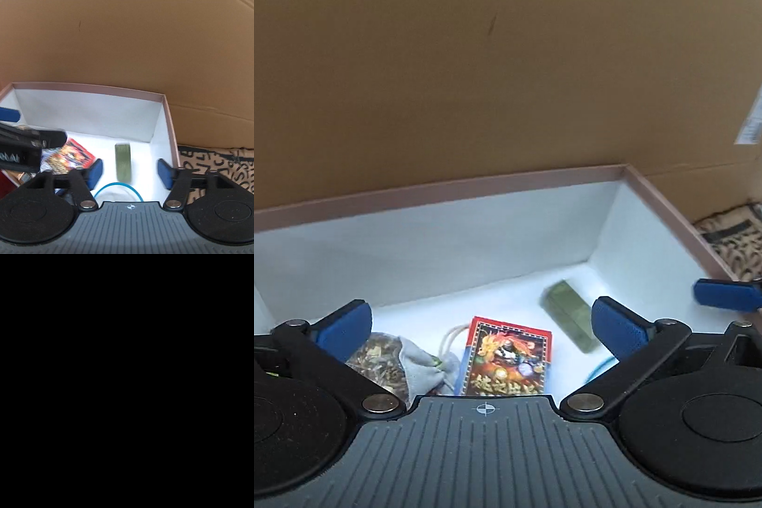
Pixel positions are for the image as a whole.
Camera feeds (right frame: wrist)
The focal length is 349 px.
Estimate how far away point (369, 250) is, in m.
0.223
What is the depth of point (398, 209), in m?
0.212
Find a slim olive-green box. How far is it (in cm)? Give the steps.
Position in the image: (571, 315)
Endpoints: (560, 328), (588, 303)
Apparent span = √((588 − 560)² + (328 − 303)²) = 38 px
Physical span ≈ 3.0 cm
Depth = focal length × physical span / apparent span = 349 × 3.0 / 38 = 27.6 cm
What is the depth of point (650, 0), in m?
0.181
